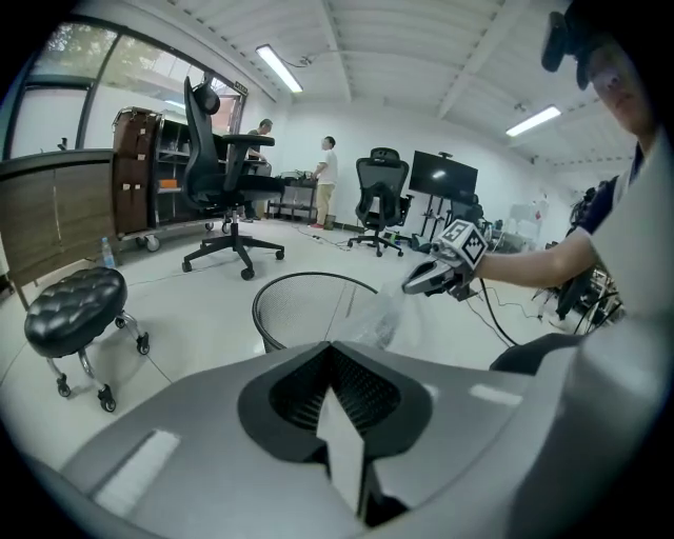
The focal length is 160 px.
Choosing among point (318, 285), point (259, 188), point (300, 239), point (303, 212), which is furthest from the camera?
point (303, 212)

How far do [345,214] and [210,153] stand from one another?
2.623 meters

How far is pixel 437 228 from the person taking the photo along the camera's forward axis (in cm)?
264.9

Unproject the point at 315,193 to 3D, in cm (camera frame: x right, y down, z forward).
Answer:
(-32.8, -141.0, 283.1)

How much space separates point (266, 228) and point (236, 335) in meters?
1.943

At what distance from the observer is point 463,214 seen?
87.76 inches

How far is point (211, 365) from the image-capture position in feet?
1.081

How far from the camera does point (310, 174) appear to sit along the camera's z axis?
106.06 inches

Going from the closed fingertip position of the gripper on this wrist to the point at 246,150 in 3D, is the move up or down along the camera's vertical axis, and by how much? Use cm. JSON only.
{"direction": "up", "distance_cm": 58.4}

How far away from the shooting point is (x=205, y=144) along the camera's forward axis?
61.1cm

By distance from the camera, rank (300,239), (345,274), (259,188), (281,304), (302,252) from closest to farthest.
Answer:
(281,304)
(259,188)
(345,274)
(302,252)
(300,239)

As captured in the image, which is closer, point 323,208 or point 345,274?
point 345,274

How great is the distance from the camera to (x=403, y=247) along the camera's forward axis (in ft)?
7.971

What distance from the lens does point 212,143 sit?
743 mm

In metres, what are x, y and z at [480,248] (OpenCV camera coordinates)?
(0.290, -0.037, 0.246)

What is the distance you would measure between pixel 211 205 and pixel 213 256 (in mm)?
388

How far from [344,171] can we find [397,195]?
183.2 cm

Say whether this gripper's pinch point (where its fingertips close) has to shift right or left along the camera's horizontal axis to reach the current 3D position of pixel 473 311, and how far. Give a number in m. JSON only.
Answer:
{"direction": "right", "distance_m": 0.905}

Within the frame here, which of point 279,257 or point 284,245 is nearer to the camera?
point 279,257

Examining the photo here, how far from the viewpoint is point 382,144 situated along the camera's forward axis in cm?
251.2

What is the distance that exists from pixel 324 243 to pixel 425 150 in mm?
2780

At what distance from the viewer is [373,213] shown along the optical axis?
155.9 centimetres

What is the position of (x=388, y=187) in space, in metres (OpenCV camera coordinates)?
(0.551, -0.800, 1.447)

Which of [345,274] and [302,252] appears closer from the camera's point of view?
[345,274]

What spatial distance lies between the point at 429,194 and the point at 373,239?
1602 mm

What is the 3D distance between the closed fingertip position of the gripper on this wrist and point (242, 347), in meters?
0.456

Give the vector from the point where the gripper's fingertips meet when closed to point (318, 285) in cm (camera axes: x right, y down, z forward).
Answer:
(-4.1, -1.2, 25.4)
